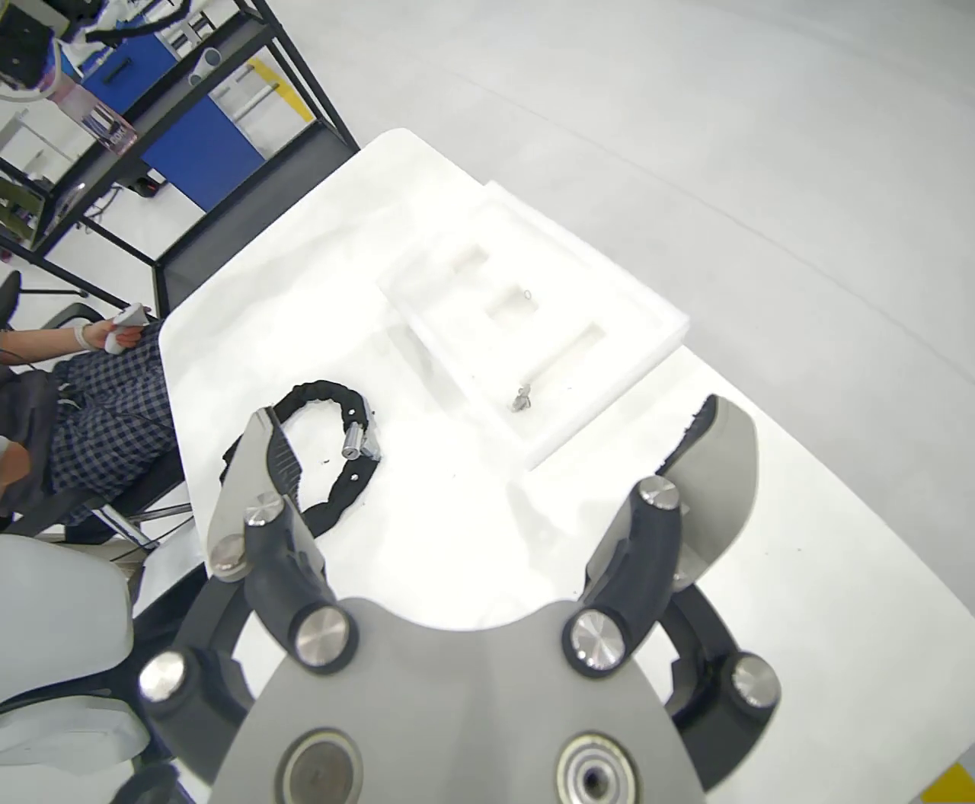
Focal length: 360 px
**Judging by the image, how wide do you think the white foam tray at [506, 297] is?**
about 0.20 meters

